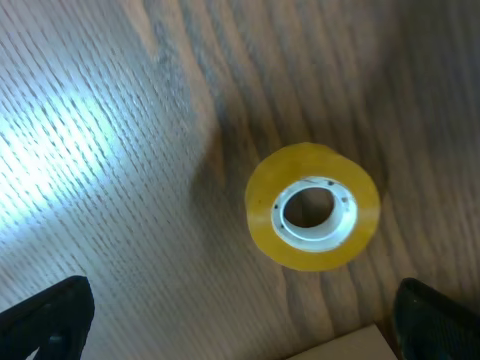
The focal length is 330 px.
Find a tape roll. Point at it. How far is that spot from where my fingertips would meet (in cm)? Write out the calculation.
Where the fingertips would meet: pixel (237, 295), depth ≈ 9.5 cm
Tape roll: pixel (305, 165), depth ≈ 13.2 cm
Forward = object depth - fingertip depth = 13.2 - 9.5 = 3.7 cm
Right of the fingertips ≈ 2.7 cm
Down from the fingertips ≈ -4.0 cm
Total distance = √(forward² + right² + down²) = √(3.7² + 2.7² + (-4.0)²) = 6.1 cm
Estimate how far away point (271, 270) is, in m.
0.164
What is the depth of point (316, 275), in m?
0.167
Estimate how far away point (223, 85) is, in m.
0.135
